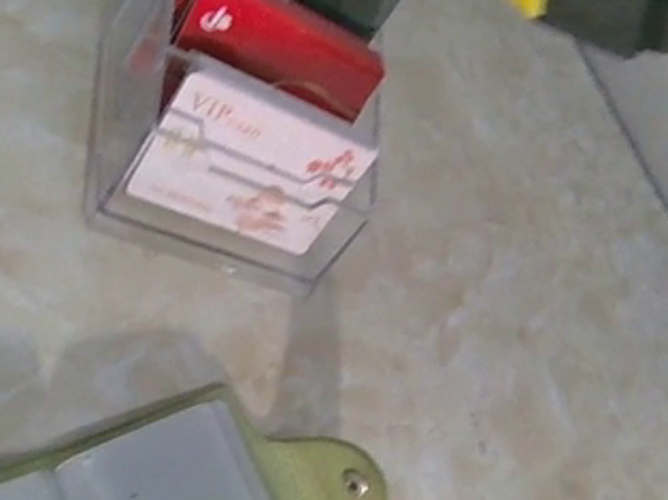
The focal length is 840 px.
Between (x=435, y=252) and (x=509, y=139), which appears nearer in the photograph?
(x=435, y=252)

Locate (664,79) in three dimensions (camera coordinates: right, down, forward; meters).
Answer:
(0.265, -0.136, 0.715)

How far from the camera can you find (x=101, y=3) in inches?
14.21

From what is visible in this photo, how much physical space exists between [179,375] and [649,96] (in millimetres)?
552

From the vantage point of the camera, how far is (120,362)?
289 mm

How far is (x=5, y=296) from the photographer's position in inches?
10.66

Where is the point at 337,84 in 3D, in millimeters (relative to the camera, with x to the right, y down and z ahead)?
(0, -66, 344)

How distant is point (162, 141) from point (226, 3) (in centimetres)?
5.6

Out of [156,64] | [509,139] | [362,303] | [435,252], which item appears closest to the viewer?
[156,64]

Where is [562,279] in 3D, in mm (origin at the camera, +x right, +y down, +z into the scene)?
(134, 19, 511)

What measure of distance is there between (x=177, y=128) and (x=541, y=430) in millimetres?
248

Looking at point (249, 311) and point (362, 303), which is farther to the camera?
point (362, 303)

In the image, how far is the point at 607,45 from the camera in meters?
0.301

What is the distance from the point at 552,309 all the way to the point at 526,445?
9.7 centimetres

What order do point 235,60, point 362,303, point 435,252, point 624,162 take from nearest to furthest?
point 235,60 → point 362,303 → point 435,252 → point 624,162

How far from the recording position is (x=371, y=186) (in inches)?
13.74

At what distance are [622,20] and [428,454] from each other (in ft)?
0.625

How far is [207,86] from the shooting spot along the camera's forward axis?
29.7cm

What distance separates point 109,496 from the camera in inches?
9.90

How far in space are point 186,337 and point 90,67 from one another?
120mm

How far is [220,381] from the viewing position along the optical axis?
31.4 centimetres

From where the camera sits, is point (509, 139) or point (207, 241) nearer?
point (207, 241)

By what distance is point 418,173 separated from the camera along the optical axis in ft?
1.511
